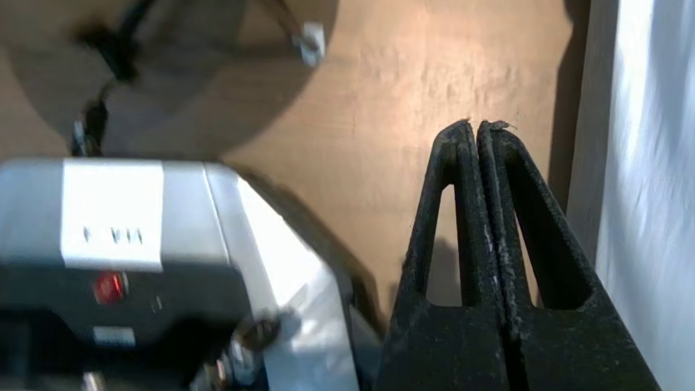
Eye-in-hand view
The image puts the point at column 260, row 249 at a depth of 57.3 cm.
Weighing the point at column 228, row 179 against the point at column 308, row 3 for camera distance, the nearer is the point at column 228, row 179.
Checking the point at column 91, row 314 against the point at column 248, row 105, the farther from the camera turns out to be the point at column 248, row 105.
